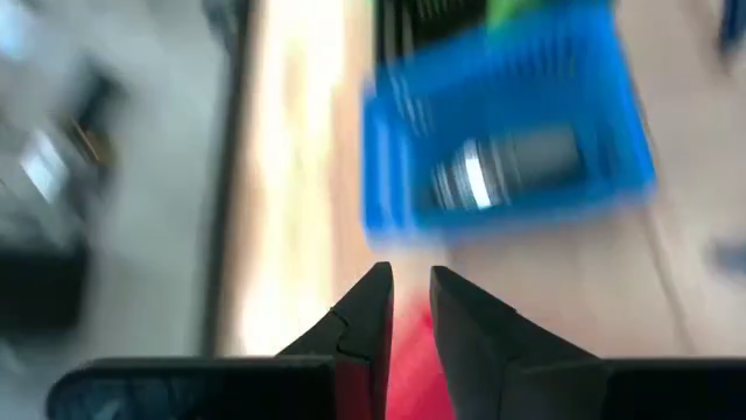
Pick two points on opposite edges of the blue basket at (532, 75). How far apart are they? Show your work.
Real size ≈ 15.6 cm
Opposite edges: (363, 160), (634, 94)
Size in pixels = sqrt((634 - 363)^2 + (160 - 94)^2) = 279 px
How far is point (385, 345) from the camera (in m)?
0.075
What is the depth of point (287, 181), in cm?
37.3
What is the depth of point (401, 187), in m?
0.276
